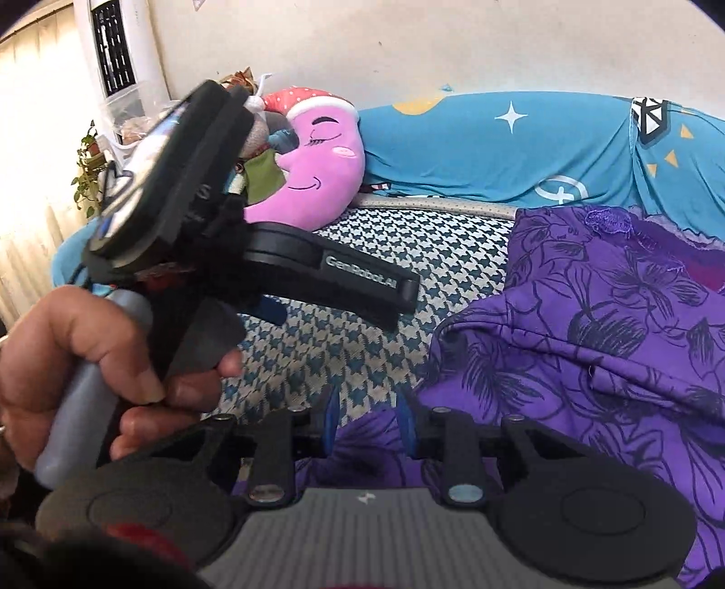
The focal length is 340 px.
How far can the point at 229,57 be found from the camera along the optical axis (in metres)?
0.792

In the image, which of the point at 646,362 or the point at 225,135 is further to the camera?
the point at 646,362

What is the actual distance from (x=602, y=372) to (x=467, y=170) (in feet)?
1.262

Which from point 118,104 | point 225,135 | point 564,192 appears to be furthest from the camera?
point 118,104

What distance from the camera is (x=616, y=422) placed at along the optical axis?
15.8cm

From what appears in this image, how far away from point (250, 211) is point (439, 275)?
32.9 cm

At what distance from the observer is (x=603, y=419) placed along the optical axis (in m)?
0.165

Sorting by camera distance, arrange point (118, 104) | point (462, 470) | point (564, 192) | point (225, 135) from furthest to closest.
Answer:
point (118, 104), point (564, 192), point (225, 135), point (462, 470)

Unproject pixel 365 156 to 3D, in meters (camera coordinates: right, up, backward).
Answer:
(0.001, 0.295, -0.586)

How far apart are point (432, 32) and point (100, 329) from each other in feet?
2.141

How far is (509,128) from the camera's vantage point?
0.390m

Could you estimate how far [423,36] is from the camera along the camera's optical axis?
1.490 ft

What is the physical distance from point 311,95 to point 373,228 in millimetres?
308

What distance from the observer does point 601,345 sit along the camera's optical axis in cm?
17.9

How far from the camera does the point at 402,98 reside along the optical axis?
568mm

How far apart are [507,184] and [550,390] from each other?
342 millimetres

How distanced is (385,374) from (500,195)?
33.0 centimetres

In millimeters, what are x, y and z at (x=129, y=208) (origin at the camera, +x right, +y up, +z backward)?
(-82, 37, -92)

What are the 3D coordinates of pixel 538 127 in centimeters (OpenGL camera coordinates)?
(23.4, 25.2, -36.0)

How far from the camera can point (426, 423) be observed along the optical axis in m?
0.094

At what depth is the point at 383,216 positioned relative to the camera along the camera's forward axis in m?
0.504

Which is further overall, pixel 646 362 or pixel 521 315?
pixel 521 315

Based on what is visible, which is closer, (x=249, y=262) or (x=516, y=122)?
(x=249, y=262)
